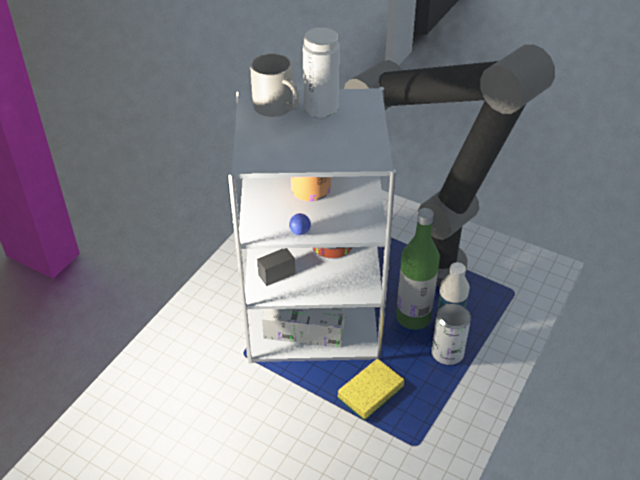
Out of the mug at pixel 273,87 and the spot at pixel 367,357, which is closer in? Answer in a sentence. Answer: The nearer one is the mug at pixel 273,87.
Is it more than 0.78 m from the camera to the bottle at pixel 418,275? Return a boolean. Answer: true
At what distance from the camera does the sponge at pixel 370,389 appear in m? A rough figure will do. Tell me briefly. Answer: Estimated at 1.6 m.
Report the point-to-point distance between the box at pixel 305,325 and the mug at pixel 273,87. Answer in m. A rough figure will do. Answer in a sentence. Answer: They're about 0.5 m apart.
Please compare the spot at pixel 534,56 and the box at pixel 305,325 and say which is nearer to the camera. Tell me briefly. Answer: Should be the spot at pixel 534,56.
